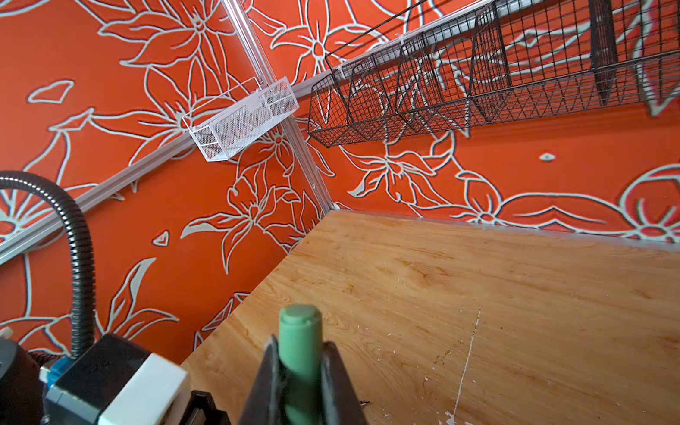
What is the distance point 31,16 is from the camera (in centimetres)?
47.2

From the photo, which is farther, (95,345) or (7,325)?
(7,325)

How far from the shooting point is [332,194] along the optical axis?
1008 mm

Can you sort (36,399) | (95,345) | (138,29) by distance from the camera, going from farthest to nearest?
(138,29), (36,399), (95,345)

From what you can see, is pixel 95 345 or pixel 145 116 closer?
pixel 95 345

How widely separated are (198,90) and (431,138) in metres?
0.60

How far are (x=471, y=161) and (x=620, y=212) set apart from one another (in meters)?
0.23

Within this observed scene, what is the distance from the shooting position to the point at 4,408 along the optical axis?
132 millimetres

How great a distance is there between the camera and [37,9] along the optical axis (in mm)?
477

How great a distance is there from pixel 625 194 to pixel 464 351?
34.1 centimetres

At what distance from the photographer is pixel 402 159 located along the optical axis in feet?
2.42

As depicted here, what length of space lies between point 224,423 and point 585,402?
0.41 metres

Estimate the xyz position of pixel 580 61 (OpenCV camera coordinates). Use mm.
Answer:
(330, -199, 441)

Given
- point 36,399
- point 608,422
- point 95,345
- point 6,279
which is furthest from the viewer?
point 6,279

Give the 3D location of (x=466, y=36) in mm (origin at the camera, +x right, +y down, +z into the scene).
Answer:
(203, -272, 491)

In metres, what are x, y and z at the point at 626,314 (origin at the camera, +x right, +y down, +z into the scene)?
(0.369, 0.123, 0.444)

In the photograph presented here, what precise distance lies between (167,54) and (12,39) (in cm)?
28.4

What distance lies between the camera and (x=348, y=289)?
2.218 feet

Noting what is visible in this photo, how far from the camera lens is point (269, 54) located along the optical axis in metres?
0.79

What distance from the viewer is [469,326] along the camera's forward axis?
50.6 centimetres

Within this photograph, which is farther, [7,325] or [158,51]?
[158,51]

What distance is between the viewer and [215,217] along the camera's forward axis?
0.77 m

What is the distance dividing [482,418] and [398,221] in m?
0.46
